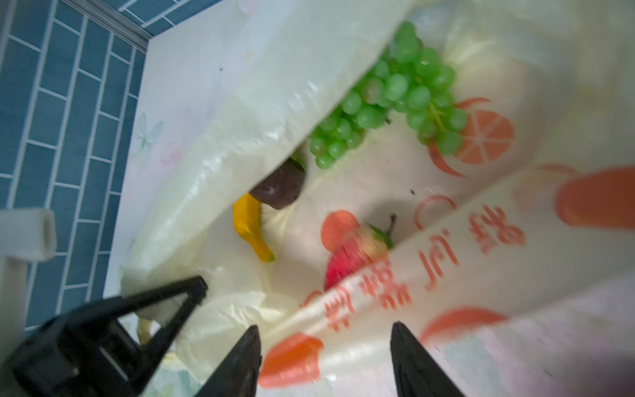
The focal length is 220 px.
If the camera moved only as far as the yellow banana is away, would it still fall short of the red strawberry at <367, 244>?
no
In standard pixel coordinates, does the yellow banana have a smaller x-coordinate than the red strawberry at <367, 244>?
yes
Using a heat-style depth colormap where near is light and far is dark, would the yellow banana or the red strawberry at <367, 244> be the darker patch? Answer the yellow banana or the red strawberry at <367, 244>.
the yellow banana
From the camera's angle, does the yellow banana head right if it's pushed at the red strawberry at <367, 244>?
yes
